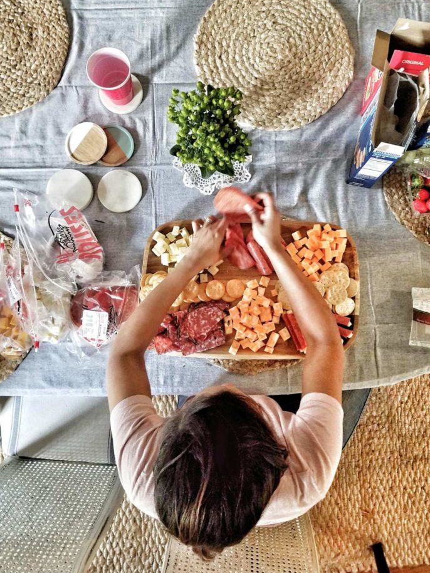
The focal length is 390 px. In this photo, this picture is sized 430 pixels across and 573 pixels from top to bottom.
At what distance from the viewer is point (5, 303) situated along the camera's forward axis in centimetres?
107

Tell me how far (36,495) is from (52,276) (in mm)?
625

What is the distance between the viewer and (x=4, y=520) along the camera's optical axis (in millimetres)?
1053

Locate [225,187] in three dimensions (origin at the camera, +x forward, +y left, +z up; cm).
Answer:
(115, -3, 30)

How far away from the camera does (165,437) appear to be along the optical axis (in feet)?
2.43

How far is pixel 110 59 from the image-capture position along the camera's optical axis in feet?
3.64

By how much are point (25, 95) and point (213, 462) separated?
116cm

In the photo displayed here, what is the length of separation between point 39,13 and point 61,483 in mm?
1402

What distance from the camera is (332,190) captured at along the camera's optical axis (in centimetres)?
115

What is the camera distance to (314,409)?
875mm

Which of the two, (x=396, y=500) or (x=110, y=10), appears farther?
(x=396, y=500)

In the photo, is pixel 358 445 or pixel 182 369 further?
pixel 358 445

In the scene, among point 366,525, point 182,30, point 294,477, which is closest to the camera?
point 294,477

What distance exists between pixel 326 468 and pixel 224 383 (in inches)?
14.3

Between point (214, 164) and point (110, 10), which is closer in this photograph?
point (214, 164)

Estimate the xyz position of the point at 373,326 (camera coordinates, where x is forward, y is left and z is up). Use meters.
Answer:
(1.11, -0.46, -0.11)

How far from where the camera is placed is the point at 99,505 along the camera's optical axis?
1.13m

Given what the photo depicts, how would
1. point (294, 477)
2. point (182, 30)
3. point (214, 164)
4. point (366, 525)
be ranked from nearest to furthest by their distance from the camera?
point (294, 477) → point (214, 164) → point (182, 30) → point (366, 525)

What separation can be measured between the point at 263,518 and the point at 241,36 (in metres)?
1.27

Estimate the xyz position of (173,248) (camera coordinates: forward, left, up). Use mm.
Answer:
(1109, 119, 109)

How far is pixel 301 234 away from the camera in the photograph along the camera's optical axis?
3.67 ft

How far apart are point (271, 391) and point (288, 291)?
0.32 metres

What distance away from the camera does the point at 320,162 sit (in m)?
1.16
